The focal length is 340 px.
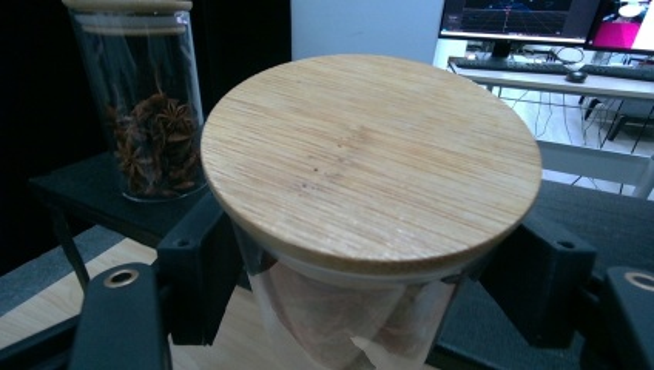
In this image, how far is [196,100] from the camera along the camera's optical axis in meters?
0.226

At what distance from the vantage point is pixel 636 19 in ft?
4.852

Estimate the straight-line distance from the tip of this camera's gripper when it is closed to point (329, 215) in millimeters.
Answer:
57

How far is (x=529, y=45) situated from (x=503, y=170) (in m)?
2.093

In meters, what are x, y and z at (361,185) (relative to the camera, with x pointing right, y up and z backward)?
(0.006, 0.000, -0.061)

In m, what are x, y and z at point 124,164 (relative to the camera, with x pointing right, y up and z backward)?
(-0.131, 0.014, -0.217)

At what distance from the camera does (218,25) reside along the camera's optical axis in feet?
4.180

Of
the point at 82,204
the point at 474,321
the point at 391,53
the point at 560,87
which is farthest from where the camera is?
the point at 391,53

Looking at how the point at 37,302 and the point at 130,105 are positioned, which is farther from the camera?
the point at 37,302

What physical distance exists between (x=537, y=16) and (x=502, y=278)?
2.091m

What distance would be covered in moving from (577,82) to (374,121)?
5.127 ft

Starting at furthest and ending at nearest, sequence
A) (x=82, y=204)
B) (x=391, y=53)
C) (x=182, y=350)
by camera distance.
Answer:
1. (x=391, y=53)
2. (x=182, y=350)
3. (x=82, y=204)

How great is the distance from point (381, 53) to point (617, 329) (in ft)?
6.638

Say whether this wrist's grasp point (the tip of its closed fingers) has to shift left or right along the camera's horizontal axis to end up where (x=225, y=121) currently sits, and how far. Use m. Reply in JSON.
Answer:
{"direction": "left", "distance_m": 0.031}

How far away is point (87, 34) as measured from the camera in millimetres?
183

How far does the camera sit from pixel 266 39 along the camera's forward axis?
58.58 inches

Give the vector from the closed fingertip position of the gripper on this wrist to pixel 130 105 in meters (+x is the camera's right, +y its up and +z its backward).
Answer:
(-0.127, 0.055, -0.089)

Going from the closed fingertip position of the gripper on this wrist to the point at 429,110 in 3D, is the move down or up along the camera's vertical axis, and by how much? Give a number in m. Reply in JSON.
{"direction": "up", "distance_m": 0.024}

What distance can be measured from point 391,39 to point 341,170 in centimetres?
200.8

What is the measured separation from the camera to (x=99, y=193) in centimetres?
23.4

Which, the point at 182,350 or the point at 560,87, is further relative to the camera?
the point at 560,87

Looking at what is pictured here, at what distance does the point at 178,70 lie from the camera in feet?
0.678

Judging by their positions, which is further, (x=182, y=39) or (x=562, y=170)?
(x=562, y=170)

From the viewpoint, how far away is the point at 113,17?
0.580 ft

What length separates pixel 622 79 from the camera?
1335 millimetres

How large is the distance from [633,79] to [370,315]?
1801mm

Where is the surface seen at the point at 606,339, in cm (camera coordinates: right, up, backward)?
(5.2, -2.9, -6.2)
